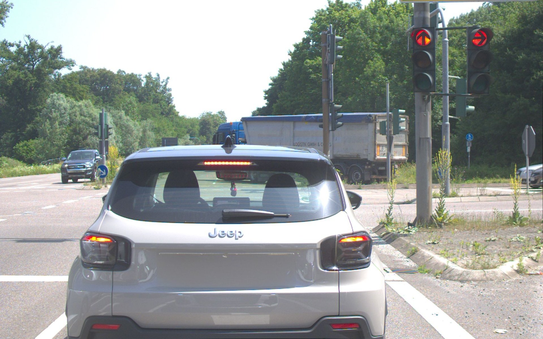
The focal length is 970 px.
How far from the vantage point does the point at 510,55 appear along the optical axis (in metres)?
58.0

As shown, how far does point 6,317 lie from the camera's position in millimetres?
8742

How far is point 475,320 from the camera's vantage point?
29.2 ft

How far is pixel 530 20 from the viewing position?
187 ft

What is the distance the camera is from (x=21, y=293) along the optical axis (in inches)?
399

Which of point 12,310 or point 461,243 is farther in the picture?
point 461,243

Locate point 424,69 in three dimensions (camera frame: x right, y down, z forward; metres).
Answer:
(10.16, -6.34, 63.75)

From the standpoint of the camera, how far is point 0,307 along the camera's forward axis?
936cm

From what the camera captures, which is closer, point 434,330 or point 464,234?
point 434,330

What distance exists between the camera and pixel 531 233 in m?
15.9

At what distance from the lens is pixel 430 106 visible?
63650 mm

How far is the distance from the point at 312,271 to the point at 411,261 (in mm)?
8796

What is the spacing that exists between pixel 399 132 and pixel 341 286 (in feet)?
145

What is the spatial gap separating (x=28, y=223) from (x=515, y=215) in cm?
1068

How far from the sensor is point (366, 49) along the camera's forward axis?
69.7 m

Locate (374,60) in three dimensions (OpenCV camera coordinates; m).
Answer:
(7.54, -7.56, 69.97)

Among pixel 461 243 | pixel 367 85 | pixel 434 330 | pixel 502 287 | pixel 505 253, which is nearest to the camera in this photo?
pixel 434 330

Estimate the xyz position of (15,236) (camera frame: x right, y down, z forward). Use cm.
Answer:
(-445, 123, 1695)

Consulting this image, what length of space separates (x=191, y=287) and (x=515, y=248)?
943cm

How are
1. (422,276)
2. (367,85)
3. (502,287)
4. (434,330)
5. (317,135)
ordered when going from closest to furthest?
(434,330)
(502,287)
(422,276)
(317,135)
(367,85)

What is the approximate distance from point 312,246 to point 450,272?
709 cm

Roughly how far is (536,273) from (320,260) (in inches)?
288

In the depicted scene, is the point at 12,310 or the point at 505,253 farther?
the point at 505,253
